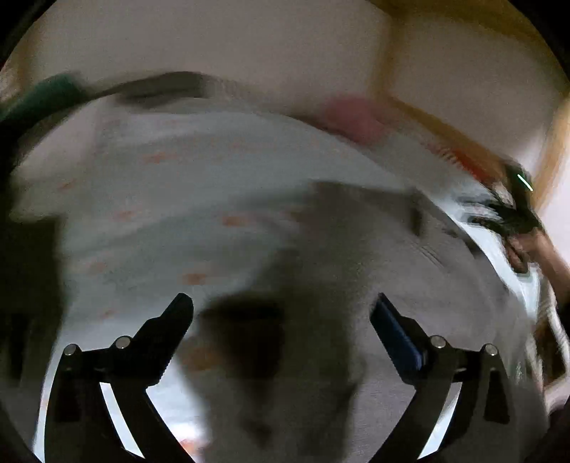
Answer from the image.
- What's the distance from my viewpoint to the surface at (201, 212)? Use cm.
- 23.4 cm
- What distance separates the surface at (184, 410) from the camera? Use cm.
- 11.8 cm
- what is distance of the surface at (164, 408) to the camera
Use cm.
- 11.3 cm
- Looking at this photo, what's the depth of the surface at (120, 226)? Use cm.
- 18.8 cm
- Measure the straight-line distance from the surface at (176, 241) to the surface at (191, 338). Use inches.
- 4.0 in
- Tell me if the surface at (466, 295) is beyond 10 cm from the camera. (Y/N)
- Y
